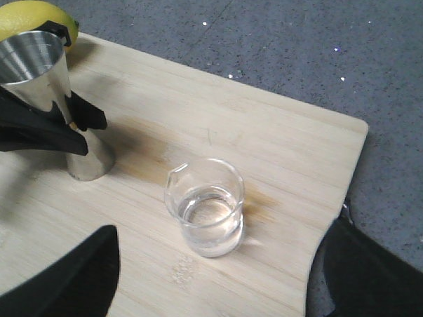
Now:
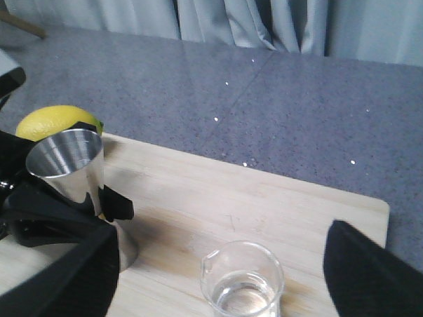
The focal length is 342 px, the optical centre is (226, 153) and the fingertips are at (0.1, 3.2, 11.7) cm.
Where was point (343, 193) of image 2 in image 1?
[325, 112]
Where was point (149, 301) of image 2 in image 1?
[124, 205]
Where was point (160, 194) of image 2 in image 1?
[138, 103]
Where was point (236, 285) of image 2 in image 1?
[203, 196]
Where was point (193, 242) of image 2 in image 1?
[169, 153]
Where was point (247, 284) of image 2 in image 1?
[214, 195]
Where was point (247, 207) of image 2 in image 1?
[225, 122]
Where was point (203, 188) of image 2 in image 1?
[183, 99]
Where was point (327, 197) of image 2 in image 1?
[309, 115]
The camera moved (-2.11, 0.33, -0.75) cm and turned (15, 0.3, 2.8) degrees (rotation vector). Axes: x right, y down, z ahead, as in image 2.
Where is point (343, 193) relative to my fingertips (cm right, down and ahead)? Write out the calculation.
In image 1: (325, 112)
Lens distortion: small
With the camera's turn undone = (325, 112) rotated by (-15, -0.3, -2.8) degrees = (323, 197)
Disparity in x = 323 - 343 = -20 px
Pixels from centre = 323 - 226 = 97 px
Depth = (focal length * move right - pixels from centre * move ahead) / disparity = (342 * (-2.11) - 97 * (-0.75)) / (-20) = (-721.62 - (-72.75)) / (-20) = -648.87 / (-20) = 32.4 cm
Right of the camera = (x - centre x) * depth / focal length = (343 - 226) * 32.4 / 342 = 11.1 cm
Down from the camera = (y - centre y) * depth / focal length = (193 - 153) * 32.4 / 342 = 3.8 cm
From the fingertips = (right, down, depth) - fingertips = (11.1, 3.8, 32.4) - (0.1, 3.2, 11.7) = (11.0, 0.6, 20.7) cm
Between the fingers? no
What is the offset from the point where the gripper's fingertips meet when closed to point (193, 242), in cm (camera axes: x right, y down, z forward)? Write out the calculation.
In image 1: (169, 153)
Lens distortion: small
With the camera's turn undone = (169, 153) rotated by (-15, -0.3, -2.8) degrees = (167, 248)
Disparity in x = 167 - 193 = -26 px
Pixels from centre = 167 - 226 = -59 px
Depth = (focal length * move right - pixels from centre * move ahead) / disparity = (342 * (-2.11) - (-59) * (-0.75)) / (-26) = (-721.62 - 44.25) / (-26) = -765.87 / (-26) = 29.5 cm
Right of the camera = (x - centre x) * depth / focal length = (193 - 226) * 29.5 / 342 = -2.8 cm
Down from the camera = (y - centre y) * depth / focal length = (242 - 153) * 29.5 / 342 = 7.7 cm
From the fingertips = (right, down, depth) - fingertips = (-2.8, 7.7, 29.5) - (0.1, 3.2, 11.7) = (-2.9, 4.5, 17.8) cm
Between the fingers? no
